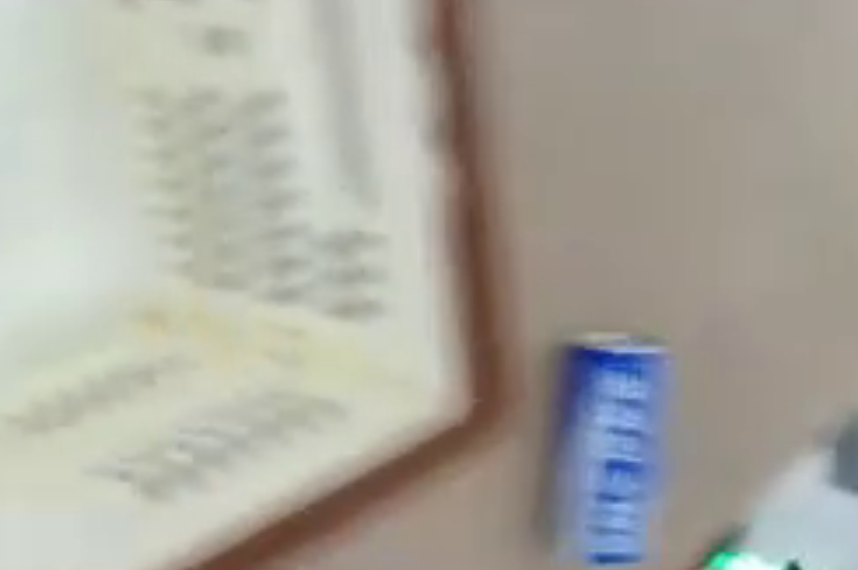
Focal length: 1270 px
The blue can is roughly 64 millimetres across.
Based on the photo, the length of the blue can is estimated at 134 millimetres.
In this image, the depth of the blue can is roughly 712 millimetres.
